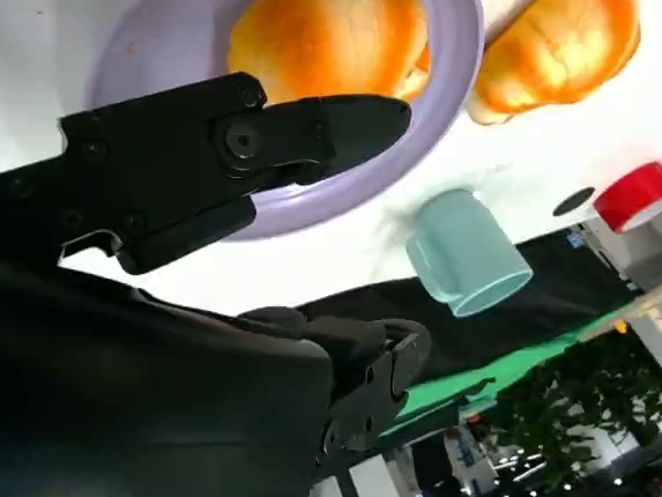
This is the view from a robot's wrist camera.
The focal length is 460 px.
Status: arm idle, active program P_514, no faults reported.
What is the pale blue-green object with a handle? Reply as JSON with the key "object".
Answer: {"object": "mug"}
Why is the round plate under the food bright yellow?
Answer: The plate isn't yellow; it is a pale purple.
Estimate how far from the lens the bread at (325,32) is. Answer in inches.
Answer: 6.6 inches
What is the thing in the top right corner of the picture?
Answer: It is a golden-brown piece of bread.
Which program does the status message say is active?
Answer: The active program is P_514.
